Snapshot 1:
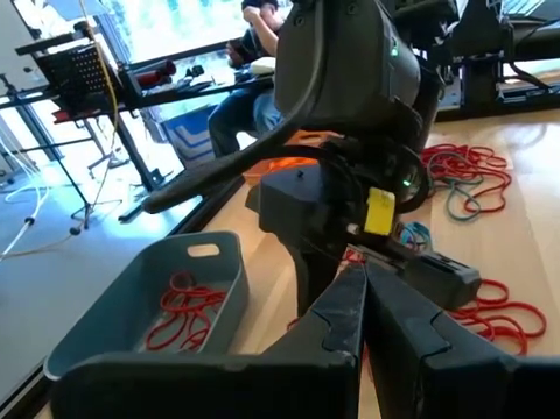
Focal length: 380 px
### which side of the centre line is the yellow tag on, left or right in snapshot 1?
right

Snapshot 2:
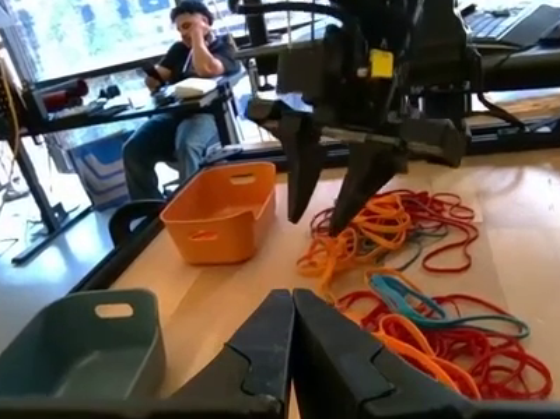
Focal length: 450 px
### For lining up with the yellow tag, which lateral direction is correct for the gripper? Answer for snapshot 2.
right

